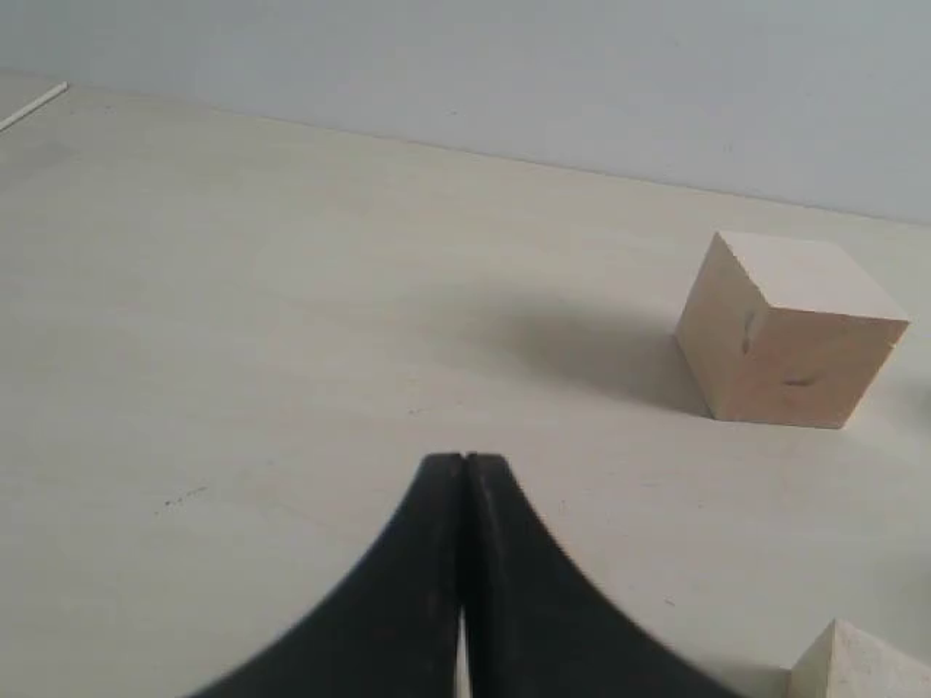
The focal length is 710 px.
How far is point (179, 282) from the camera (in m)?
0.438
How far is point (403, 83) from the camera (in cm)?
62.7
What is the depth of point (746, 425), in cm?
40.6
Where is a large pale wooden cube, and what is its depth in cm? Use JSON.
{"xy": [786, 332], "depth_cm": 37.2}
